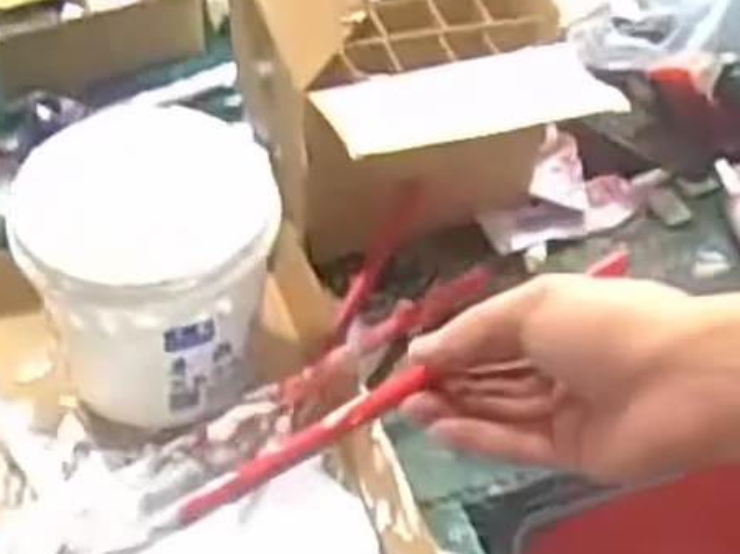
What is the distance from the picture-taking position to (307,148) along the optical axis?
2.135 feet

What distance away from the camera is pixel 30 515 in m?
0.599

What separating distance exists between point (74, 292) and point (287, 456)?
4.95 inches

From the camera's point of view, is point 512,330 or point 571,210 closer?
point 512,330

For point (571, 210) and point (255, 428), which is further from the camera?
point (571, 210)

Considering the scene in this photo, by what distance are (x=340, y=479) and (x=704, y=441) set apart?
236mm

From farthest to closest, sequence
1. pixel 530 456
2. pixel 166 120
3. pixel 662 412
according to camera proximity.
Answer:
pixel 166 120 > pixel 530 456 > pixel 662 412

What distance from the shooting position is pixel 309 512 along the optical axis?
2.021 feet

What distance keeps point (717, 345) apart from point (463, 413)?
0.381 ft

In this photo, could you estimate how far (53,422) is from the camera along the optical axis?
64.8 cm

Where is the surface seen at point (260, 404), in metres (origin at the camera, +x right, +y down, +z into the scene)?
(-0.054, 0.063, 0.610)

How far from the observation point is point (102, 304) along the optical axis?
55.9cm

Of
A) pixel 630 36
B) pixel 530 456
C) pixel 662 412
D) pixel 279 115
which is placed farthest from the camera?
pixel 630 36

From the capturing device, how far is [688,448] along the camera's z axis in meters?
0.440

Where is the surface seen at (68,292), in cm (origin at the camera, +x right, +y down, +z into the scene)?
(-13.6, 0.7, 55.7)

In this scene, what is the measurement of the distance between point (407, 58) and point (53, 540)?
300 millimetres

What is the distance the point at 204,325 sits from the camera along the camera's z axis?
1.949 feet

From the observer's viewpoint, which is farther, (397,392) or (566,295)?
(397,392)

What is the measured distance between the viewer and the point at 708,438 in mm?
433

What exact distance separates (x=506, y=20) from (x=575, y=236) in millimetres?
146

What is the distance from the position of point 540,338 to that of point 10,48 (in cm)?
47.3

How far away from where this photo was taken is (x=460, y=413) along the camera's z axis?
0.505 metres

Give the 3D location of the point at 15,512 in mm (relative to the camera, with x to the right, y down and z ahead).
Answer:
(-171, 114, 599)
